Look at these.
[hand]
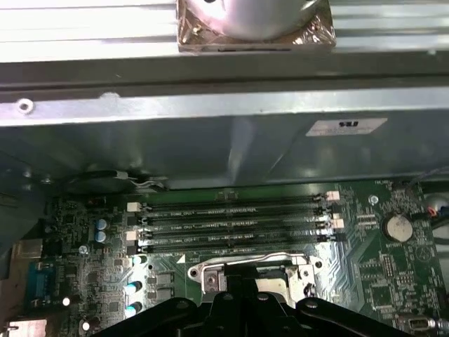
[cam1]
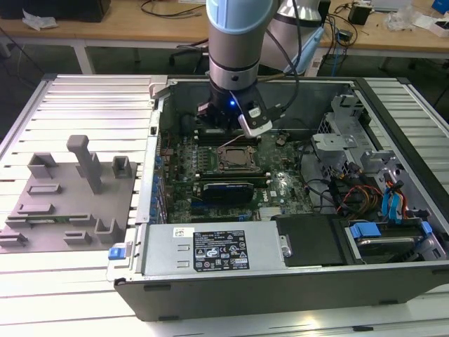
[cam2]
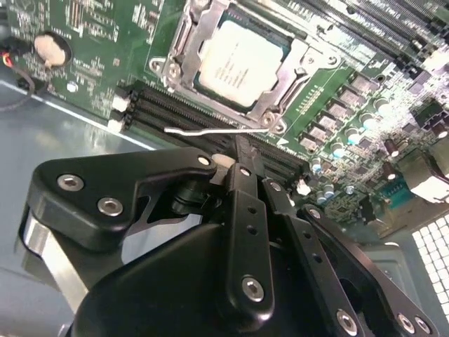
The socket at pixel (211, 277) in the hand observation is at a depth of 20.3 centimetres.
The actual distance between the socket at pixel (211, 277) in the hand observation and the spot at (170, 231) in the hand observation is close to 4.6 centimetres.
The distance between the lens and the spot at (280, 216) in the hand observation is 22.0 centimetres.
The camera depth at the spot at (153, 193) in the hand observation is 22.2 centimetres.
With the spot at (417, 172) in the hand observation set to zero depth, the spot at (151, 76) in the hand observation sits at -13.4 centimetres.
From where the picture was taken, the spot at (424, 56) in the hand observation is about 8.2 centimetres away.
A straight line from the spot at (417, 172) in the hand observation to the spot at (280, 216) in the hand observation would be 11.1 centimetres long.
